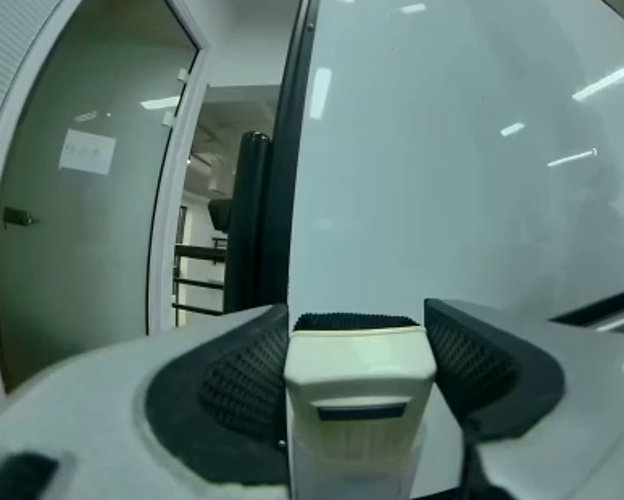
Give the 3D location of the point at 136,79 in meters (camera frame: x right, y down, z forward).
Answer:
(-0.980, -0.828, 0.967)

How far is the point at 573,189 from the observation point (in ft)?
0.521

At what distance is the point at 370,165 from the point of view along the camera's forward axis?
0.162m

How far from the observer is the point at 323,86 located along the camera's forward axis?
15.9 cm

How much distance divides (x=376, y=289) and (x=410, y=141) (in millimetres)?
114

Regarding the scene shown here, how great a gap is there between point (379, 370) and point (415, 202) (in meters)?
0.127

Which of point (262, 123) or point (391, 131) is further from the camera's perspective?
point (262, 123)

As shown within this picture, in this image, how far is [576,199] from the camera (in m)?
0.159

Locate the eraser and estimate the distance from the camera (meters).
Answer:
(360, 400), 0.074 meters

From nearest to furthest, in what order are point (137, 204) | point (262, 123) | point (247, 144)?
point (247, 144), point (137, 204), point (262, 123)

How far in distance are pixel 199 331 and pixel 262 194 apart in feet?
0.344

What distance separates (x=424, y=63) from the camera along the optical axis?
0.156 m

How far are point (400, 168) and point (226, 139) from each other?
3.340 metres

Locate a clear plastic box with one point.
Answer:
[370,497]

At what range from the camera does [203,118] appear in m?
2.681

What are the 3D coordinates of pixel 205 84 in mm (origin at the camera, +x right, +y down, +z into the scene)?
(-774, -1080, 1373)

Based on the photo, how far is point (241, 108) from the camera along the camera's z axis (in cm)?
247.8

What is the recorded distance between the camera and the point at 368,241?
0.165 meters

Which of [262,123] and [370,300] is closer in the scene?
[370,300]
